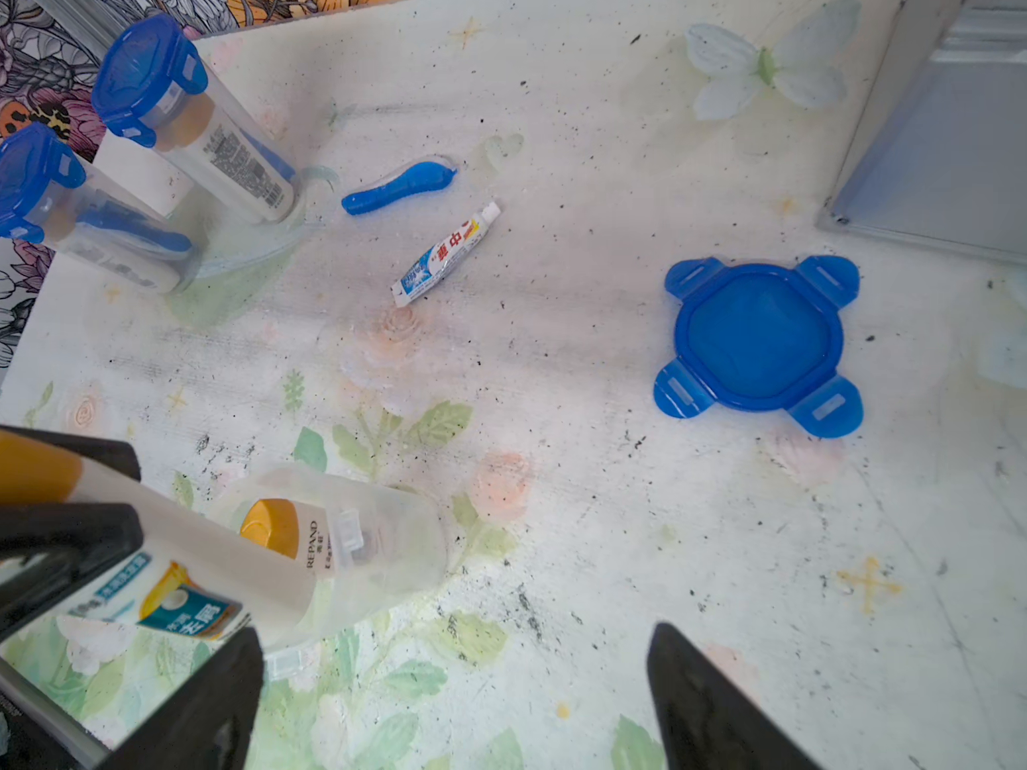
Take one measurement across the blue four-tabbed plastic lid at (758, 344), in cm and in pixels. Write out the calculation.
Real size ≈ 8.5 cm
Opposite edges: (758, 264), (758, 410)
Apparent size = 410 − 264 = 146 px
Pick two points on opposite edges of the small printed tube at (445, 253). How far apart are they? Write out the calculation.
Real size ≈ 10.8 cm
Opposite edges: (395, 303), (496, 204)
Apparent size = √((496 − 395)² + (303 − 204)²) = 141 px
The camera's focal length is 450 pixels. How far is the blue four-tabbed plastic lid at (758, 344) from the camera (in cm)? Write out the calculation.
Depth = focal length × real size ÷ apparent size = 450 × 8.5 ÷ 146 = 26.2 cm
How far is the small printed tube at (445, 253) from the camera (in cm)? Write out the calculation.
Depth = focal length × real size ÷ apparent size = 450 × 10.8 ÷ 141 = 34.5 cm
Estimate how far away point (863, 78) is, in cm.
28.8
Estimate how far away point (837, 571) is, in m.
0.236
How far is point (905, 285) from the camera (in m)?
0.255
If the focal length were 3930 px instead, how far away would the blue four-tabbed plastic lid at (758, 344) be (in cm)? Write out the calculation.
Depth = focal length × real size ÷ apparent size = 3930 × 8.5 ÷ 146 = 228.8 cm
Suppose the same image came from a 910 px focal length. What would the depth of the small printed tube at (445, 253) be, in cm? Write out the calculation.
Depth = focal length × real size ÷ apparent size = 910 × 10.8 ÷ 141 = 69.7 cm
